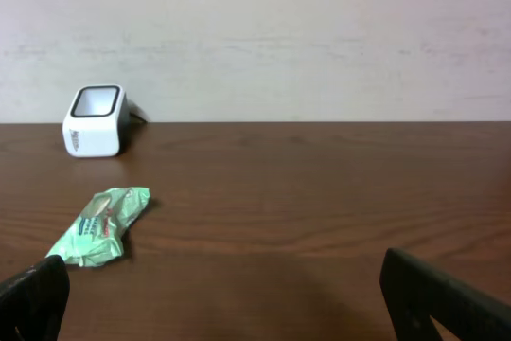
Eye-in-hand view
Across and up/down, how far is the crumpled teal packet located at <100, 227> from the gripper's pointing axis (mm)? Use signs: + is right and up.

-118, -108

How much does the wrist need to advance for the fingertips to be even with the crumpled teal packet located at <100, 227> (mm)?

180

